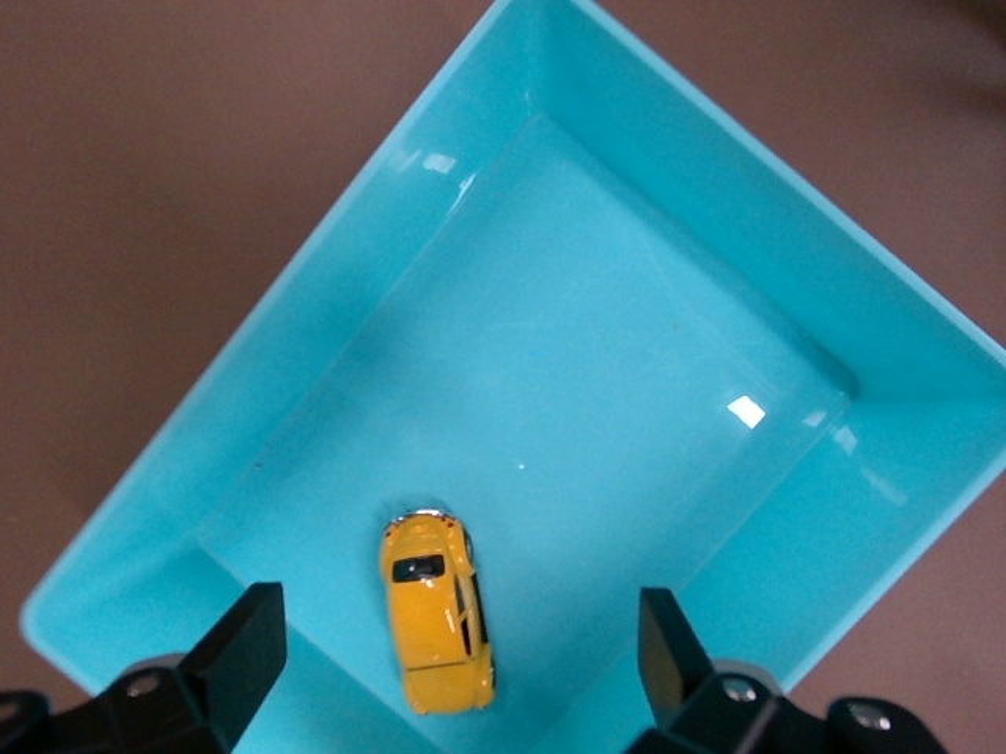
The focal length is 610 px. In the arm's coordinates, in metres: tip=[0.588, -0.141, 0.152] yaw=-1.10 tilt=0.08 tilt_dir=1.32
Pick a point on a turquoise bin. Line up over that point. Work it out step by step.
Turquoise bin: at (574, 322)
Going straight down, the gripper lands at: (500, 473)
Gap right in the image ≈ 0.039 m
Gap up in the image ≈ 0.079 m
Image right, in the arm's axes = (cos(yaw), sin(yaw)) = (cos(-1.10), sin(-1.10)) = (0.454, -0.891)
Image up, in the arm's axes = (-sin(yaw), cos(yaw)) = (0.891, 0.454)
Move = gap right · image right + gap up · image up = 0.039 · (0.454, -0.891) + 0.079 · (0.891, 0.454) = (0.088, 0.001) m
Goal = tip + move = (0.588, -0.141) + (0.088, 0.001) = (0.676, -0.140) m
Length of the move = √(0.088² + 0.001²) = 0.088 m
Lined up to begin with (within 0.02 m)? 0.088 ≥ 0.02, so no
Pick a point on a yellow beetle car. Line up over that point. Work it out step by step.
Yellow beetle car: at (428, 569)
Going straight down, the gripper lands at: (500, 473)
Gap right in the image ≈ -0.035 m
Gap up in the image ≈ -0.042 m
Image right, in the arm's axes = (cos(yaw), sin(yaw)) = (cos(-1.10), sin(-1.10)) = (0.454, -0.891)
Image up, in the arm's axes = (-sin(yaw), cos(yaw)) = (0.891, 0.454)
Move = gap right · image right + gap up · image up = -0.035 · (0.454, -0.891) + (-0.042) · (0.891, 0.454) = (-0.053, 0.012) m
Goal = tip + move = (0.588, -0.141) + (-0.053, 0.012) = (0.535, -0.129) m
Length of the move = √((-0.053)² + 0.012²) = 0.054 m
Lined up to begin with (within 0.02 m)? 0.054 ≥ 0.02, so no
